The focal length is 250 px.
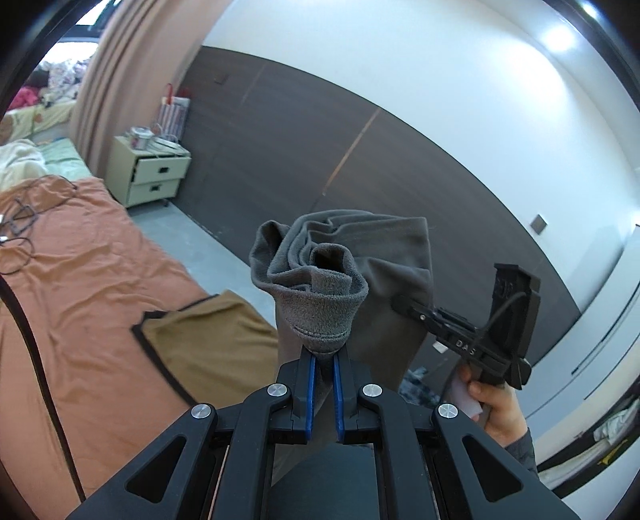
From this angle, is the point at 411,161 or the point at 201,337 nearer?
the point at 201,337

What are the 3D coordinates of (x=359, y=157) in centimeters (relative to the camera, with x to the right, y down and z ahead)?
(18.3, -56.2, 106.0)

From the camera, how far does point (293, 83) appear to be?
0.977 meters

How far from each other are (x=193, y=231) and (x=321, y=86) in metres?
1.112

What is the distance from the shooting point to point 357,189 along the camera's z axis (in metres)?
1.121

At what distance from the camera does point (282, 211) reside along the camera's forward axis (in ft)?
4.128

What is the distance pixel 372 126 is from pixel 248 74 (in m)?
0.782

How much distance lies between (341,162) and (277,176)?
0.342 meters

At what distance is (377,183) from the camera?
1084 millimetres

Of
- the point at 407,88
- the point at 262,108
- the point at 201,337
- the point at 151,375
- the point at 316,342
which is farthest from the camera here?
the point at 262,108

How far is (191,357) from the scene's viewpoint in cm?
39.3

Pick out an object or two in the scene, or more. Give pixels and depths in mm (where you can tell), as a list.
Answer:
- grey garment [384, 272]
- folded mustard garment [208, 340]: 446 mm
- black cable [20, 224]
- cream nightstand [152, 172]: 1032 mm
- orange bedsheet [80, 280]

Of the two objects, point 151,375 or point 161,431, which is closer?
point 161,431

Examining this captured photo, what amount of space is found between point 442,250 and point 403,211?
280 millimetres

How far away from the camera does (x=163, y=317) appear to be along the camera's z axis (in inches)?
16.76

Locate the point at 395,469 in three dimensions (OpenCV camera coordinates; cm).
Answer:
(1.8, 4.6, 4.3)

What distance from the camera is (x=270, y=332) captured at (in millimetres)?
547

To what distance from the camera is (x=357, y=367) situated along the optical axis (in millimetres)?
94
